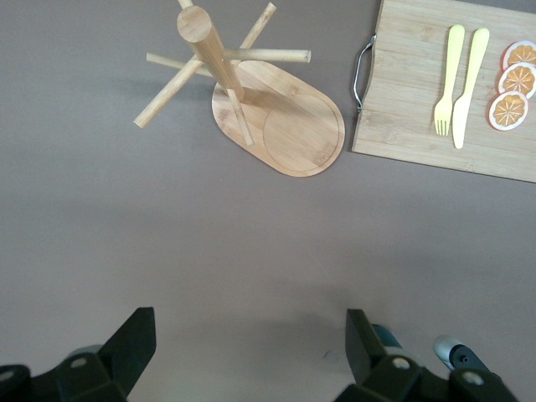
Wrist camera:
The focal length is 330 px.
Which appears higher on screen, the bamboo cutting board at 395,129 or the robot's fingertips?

The bamboo cutting board at 395,129.

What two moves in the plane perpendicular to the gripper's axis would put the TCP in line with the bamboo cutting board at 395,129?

20.3 cm right, 14.8 cm up.

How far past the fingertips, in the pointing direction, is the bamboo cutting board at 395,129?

About 35.0 cm.

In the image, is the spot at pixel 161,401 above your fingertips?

No.

